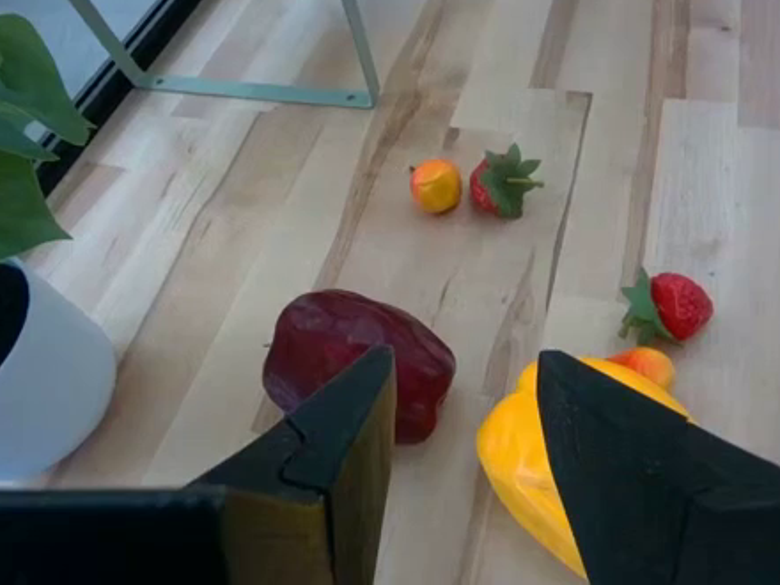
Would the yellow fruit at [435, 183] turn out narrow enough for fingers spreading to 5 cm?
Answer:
Yes.
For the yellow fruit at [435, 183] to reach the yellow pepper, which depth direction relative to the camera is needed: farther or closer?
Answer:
Closer.
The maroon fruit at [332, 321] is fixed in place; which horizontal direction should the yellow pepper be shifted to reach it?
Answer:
Left.
